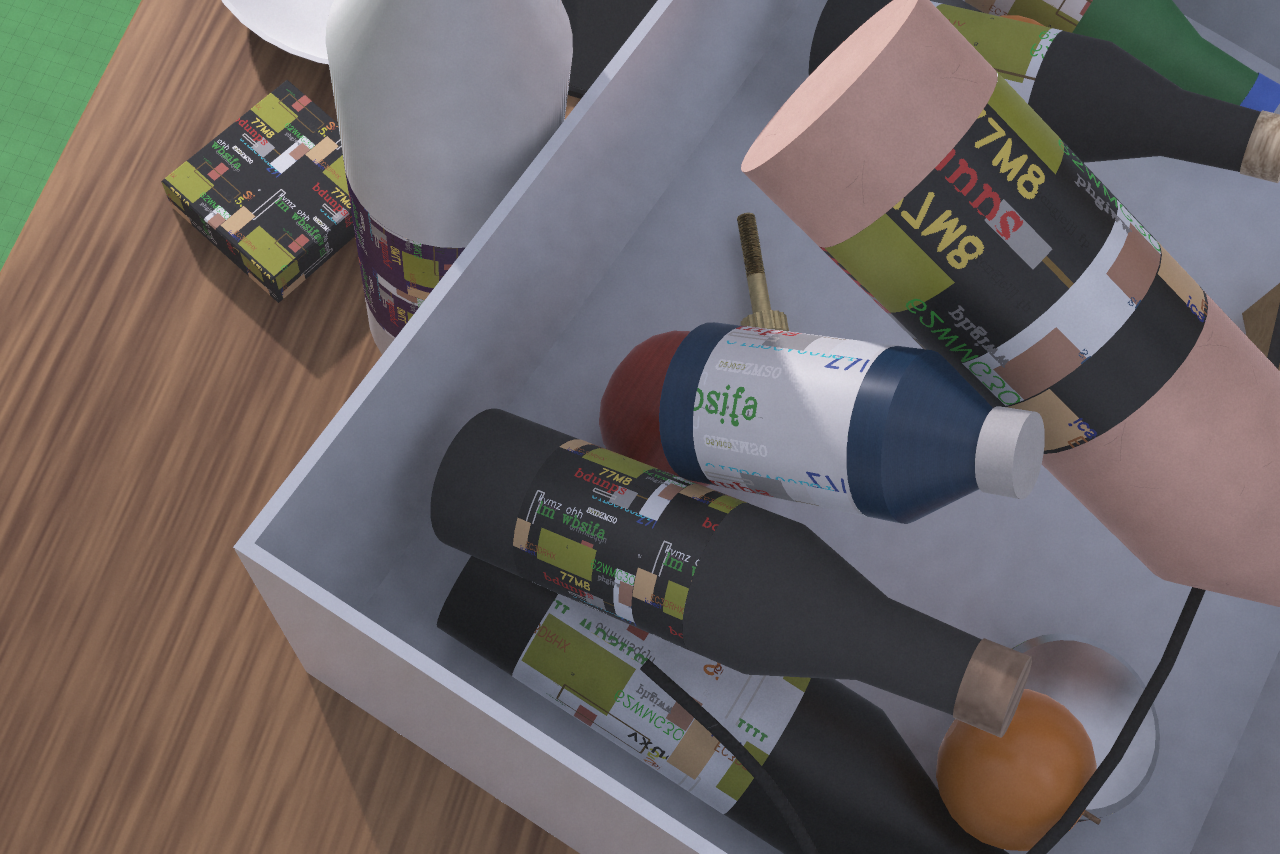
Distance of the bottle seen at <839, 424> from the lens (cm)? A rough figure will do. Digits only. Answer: 48
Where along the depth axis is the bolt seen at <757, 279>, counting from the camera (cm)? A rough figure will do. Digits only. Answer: 73
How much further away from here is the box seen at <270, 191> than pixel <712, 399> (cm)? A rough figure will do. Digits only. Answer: 19
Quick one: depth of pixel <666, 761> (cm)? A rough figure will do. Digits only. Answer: 60
